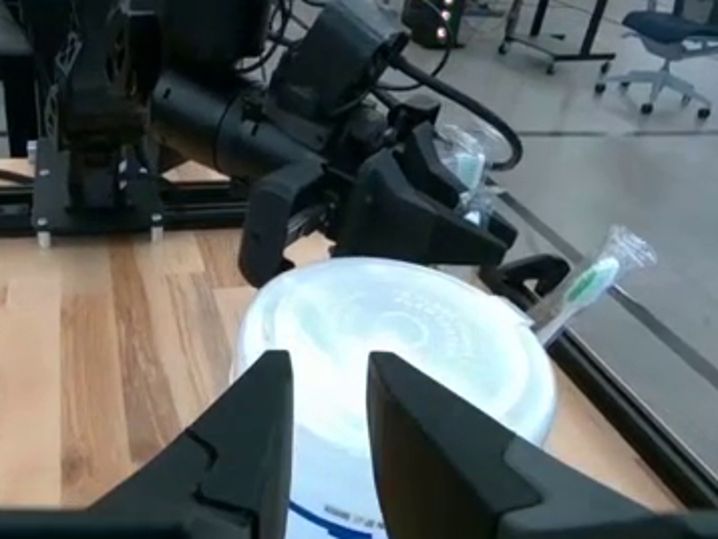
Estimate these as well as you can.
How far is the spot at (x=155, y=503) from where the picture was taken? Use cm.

5.7

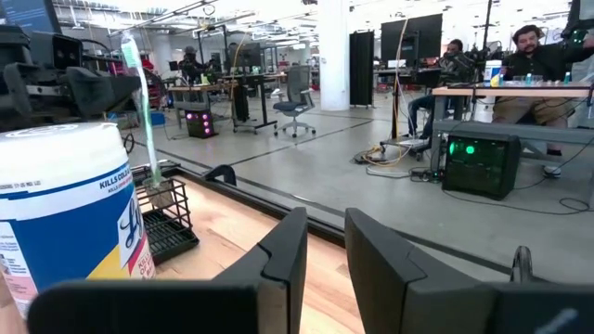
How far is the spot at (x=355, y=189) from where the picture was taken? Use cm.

293.5

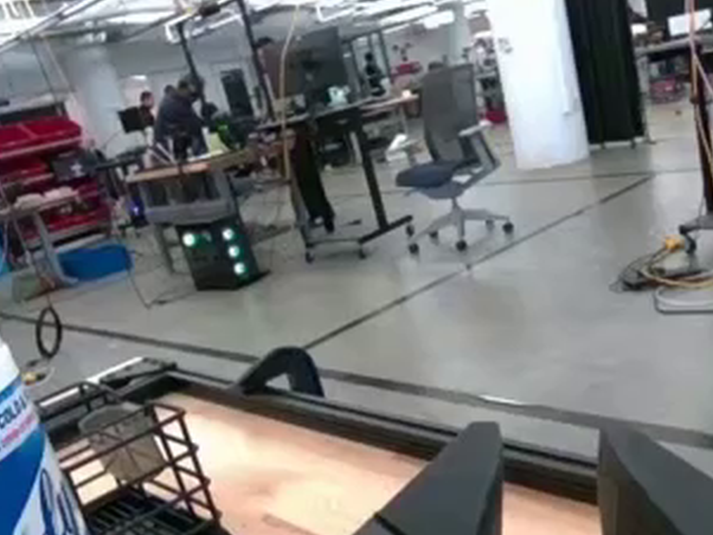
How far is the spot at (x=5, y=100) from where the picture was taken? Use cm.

619.0

